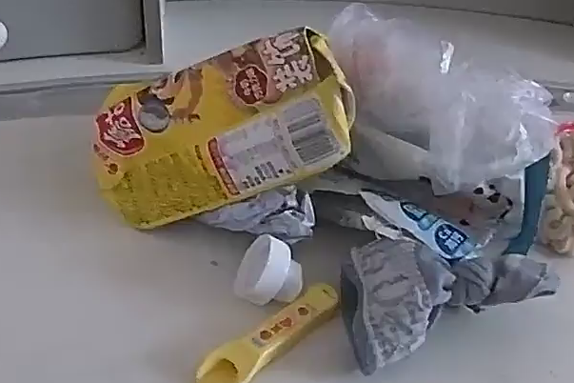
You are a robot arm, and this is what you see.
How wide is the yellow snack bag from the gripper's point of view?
Around 66 millimeters.

